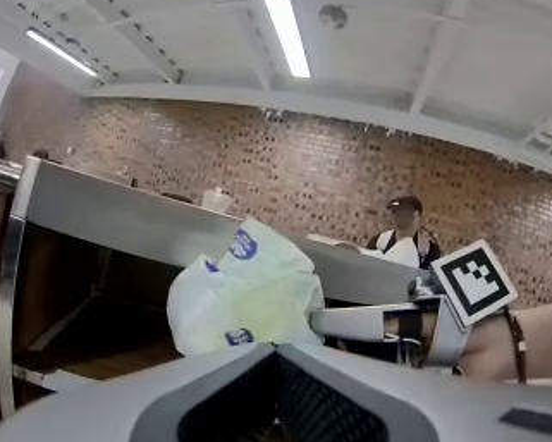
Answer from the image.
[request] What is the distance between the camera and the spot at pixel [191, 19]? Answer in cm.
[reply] ~197.1cm.
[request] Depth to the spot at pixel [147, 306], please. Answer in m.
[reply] ~0.667m.
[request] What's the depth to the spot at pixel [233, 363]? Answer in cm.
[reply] ~8.9cm.
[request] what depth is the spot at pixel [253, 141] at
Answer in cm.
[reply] ~268.9cm.
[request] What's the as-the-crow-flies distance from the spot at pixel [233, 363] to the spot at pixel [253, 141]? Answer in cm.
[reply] ~276.0cm.
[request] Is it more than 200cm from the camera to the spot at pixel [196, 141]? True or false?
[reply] True.
